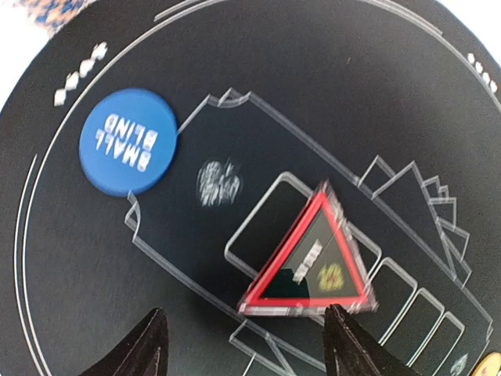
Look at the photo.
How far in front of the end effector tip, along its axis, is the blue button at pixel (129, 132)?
53mm
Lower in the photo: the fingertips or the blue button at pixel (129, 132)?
The fingertips
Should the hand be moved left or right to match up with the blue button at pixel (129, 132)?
Left
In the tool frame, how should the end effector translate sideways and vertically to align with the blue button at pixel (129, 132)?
53mm left, then 59mm up
